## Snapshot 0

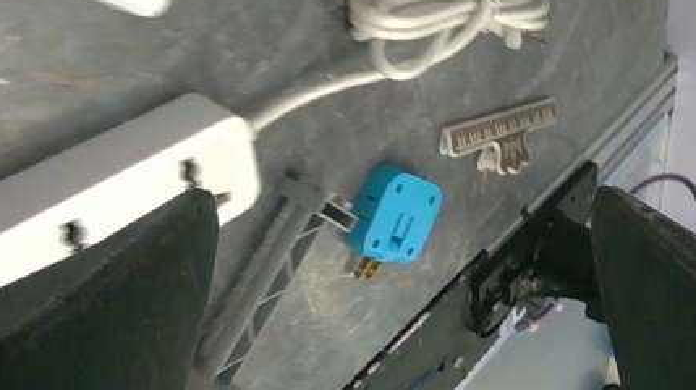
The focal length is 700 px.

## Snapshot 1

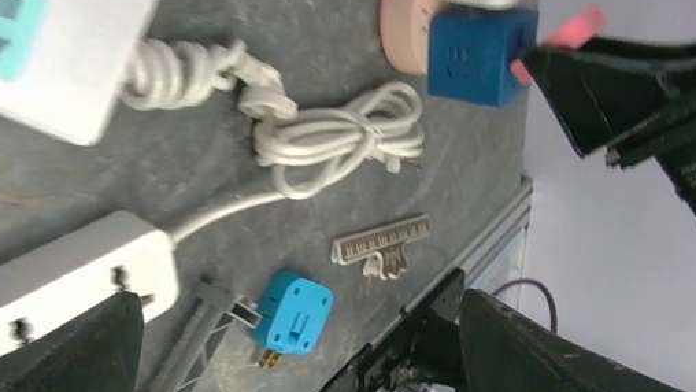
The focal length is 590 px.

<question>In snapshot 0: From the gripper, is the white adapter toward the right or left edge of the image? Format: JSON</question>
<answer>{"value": "left"}</answer>
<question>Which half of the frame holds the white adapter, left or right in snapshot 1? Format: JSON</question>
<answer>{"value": "left"}</answer>
